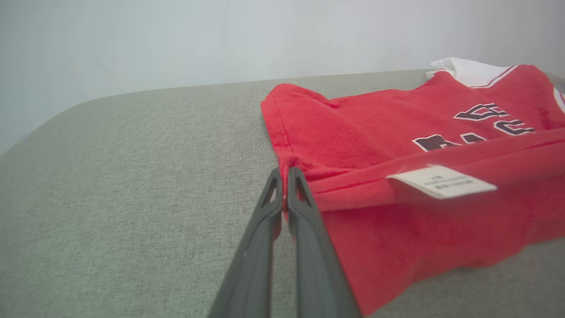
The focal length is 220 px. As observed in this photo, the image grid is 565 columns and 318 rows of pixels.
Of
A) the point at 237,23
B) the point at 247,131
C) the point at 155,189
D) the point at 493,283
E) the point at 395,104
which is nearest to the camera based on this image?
the point at 493,283

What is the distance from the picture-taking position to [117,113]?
310mm

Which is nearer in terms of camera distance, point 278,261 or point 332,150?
point 278,261

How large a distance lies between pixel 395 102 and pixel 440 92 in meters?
0.081

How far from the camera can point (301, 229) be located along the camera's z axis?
7.3 cm

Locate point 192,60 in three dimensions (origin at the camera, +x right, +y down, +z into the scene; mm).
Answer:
(-222, -270, 523)

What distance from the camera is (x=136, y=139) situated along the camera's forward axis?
0.809ft

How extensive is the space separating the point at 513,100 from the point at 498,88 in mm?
41

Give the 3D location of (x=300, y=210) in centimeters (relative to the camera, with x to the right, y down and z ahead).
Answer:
(0.7, 1.6, 8.0)

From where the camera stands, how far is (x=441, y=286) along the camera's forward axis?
13.2 centimetres

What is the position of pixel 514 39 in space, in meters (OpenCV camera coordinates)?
(0.686, -0.383, 0.579)

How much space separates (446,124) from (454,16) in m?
0.528

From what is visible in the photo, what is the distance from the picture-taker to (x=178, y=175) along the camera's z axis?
0.652 feet

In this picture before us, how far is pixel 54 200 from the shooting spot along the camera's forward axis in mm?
185

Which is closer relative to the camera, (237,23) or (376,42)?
(237,23)

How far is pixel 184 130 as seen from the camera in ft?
0.831

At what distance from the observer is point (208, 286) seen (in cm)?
13.4

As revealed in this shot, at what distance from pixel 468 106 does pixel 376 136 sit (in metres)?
0.155

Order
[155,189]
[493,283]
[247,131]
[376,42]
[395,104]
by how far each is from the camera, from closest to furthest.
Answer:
[493,283] → [155,189] → [247,131] → [395,104] → [376,42]

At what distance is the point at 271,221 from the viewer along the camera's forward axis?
7.8 cm

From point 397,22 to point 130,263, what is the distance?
2.324 ft

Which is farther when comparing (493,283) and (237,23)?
(237,23)

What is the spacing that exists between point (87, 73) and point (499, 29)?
3.615ft
